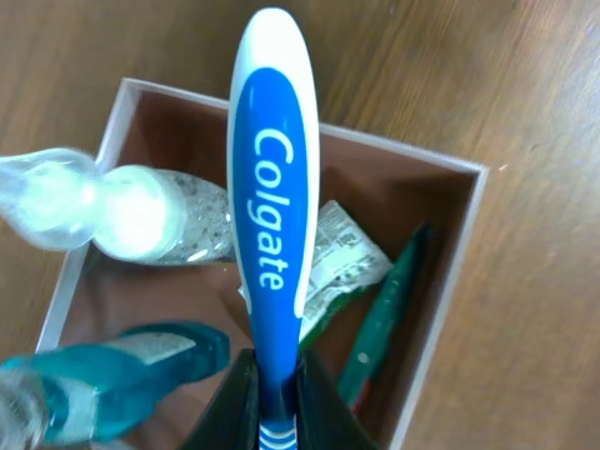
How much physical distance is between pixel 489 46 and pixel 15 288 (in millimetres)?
410

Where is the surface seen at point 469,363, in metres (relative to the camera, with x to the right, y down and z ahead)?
(0.104, 0.085, 0.254)

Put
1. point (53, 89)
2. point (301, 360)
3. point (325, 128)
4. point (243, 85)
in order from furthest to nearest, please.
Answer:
point (53, 89), point (325, 128), point (301, 360), point (243, 85)

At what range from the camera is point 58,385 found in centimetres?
16.0

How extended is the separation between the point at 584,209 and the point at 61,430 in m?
0.294

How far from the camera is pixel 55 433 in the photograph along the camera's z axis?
0.508 feet

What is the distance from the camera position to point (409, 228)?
0.264 meters

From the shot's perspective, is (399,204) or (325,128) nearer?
(325,128)

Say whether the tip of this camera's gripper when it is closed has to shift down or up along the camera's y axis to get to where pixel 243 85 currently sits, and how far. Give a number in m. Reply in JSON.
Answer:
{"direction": "up", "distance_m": 0.055}

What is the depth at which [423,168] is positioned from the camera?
0.664 ft

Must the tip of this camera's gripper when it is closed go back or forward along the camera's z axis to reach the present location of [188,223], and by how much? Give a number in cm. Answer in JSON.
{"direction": "forward", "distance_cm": 9.0}

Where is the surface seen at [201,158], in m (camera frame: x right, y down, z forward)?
(-0.074, -0.050, 0.301)

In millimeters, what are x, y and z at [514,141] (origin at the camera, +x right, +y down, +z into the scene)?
(134, -52, 258)

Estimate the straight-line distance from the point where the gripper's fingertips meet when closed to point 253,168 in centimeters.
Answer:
5.2

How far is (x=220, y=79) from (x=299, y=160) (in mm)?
268

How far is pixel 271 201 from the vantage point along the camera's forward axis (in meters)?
0.068

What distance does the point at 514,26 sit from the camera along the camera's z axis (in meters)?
0.263

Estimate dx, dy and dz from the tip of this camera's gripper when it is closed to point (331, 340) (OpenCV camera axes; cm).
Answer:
(2.6, 4.3, 17.6)

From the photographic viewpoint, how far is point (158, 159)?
26.7cm

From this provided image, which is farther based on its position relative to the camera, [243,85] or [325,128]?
[325,128]

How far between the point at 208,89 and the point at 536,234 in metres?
0.248

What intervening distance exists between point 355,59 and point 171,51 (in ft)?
0.482

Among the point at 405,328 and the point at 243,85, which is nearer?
the point at 243,85

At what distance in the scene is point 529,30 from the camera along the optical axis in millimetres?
261

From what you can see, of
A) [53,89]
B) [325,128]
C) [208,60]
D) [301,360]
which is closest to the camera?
[301,360]

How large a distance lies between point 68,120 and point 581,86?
0.379m

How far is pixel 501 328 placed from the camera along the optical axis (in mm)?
252
